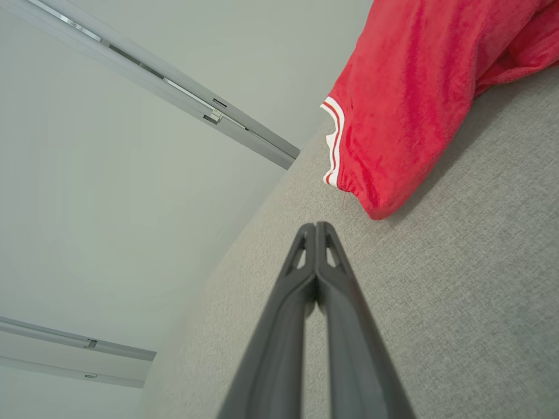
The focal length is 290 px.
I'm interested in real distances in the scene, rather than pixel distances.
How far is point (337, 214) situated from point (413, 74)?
0.127m

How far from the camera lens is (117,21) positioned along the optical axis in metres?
0.417

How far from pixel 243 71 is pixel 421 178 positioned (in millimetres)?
407

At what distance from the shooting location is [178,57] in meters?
0.465

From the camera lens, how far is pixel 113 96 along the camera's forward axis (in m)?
0.473

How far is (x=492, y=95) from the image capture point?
0.542 ft

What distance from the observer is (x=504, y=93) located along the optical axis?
0.160 m

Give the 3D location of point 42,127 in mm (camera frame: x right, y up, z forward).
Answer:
(-384, 134, 486)

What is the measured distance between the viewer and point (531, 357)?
111 millimetres

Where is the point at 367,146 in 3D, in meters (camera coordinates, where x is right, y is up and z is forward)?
(0.060, 0.043, 0.193)

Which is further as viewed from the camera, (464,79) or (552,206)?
(464,79)

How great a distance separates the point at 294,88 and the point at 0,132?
19.71 inches

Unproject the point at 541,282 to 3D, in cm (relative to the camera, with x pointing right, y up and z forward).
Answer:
(11.6, -3.3, 11.5)

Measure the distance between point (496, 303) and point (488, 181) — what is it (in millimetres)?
66

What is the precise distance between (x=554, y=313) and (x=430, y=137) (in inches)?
4.34

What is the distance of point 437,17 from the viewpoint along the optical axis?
15.2 cm

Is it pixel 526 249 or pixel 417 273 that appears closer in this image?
pixel 526 249

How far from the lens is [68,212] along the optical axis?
22.46 inches

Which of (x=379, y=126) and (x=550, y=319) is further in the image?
(x=379, y=126)

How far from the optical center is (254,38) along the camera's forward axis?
47.0 cm

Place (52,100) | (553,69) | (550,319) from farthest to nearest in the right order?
(52,100) > (553,69) > (550,319)

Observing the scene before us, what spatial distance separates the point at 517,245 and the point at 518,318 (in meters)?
0.034

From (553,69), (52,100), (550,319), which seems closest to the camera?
(550,319)
